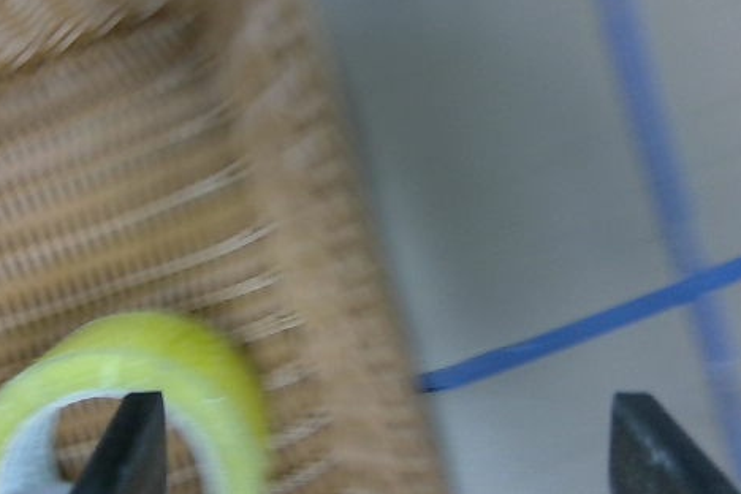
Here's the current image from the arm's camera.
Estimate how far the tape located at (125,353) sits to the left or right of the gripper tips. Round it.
left: 0.09 m
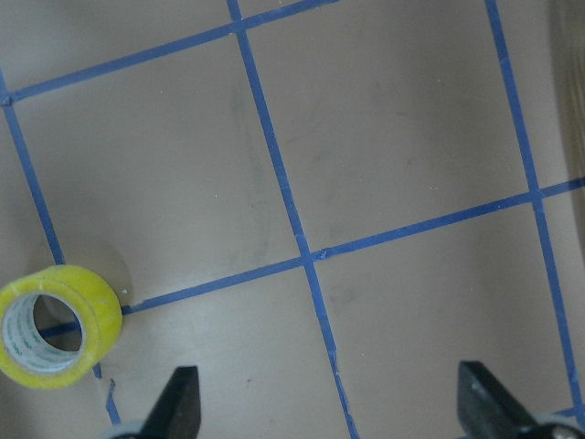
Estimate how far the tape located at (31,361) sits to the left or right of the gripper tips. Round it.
left: 0.27 m
